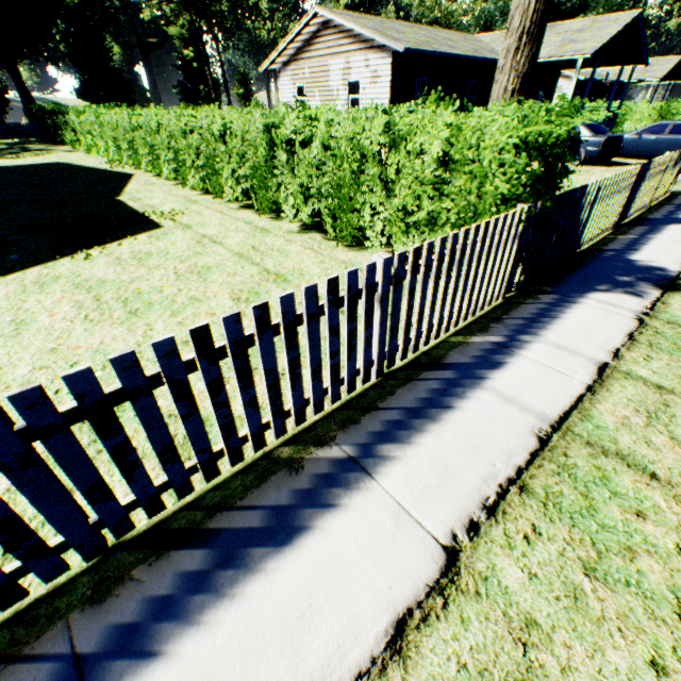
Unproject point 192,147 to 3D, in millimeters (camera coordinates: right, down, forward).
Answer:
(-4649, -6049, 10664)

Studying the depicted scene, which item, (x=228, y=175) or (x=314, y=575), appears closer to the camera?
(x=314, y=575)

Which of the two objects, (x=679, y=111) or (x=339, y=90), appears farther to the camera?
(x=679, y=111)

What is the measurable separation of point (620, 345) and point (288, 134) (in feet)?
20.9

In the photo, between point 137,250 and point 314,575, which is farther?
point 137,250

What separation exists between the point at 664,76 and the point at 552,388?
6046cm

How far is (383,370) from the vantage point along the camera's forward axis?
3.44 metres

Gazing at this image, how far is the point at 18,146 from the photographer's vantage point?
27547 mm

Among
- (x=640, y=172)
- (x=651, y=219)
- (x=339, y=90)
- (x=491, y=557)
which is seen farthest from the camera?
(x=339, y=90)

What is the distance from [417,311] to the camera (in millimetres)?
3389

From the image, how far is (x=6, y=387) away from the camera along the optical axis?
3.44m

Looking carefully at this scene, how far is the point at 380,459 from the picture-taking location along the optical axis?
2.57m

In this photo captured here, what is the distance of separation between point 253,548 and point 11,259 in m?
7.72

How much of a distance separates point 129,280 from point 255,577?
5.24 metres

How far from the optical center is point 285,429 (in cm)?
279

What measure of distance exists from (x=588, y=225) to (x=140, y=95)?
101 meters

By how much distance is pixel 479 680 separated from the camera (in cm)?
157

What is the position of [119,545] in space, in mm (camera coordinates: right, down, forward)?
(-1382, 1282, 2131)

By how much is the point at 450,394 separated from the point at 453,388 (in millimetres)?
87

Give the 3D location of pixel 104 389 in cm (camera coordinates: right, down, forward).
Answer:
(-122, 26, 176)

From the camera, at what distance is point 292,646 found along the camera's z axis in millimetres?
1686

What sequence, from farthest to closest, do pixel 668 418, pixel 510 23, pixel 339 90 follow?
pixel 339 90 > pixel 510 23 > pixel 668 418

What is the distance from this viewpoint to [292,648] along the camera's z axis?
1679 mm
